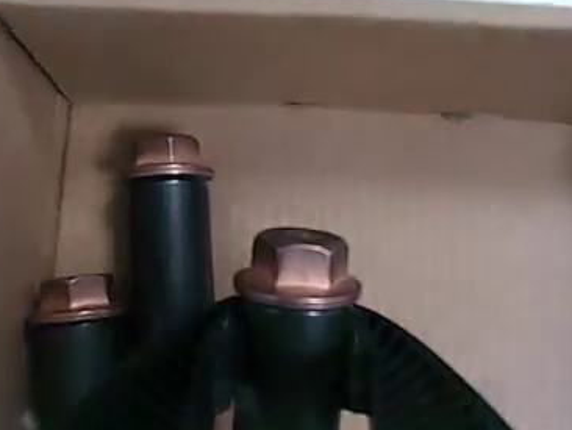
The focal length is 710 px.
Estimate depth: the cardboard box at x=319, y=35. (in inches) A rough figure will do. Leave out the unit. 5
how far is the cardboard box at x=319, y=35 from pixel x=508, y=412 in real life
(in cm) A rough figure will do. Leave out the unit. 9
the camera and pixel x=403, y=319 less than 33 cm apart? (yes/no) yes
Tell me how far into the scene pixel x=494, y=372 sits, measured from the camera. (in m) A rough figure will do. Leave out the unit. 0.16
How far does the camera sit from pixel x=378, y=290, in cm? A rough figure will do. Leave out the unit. 16
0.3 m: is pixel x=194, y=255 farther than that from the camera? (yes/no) no
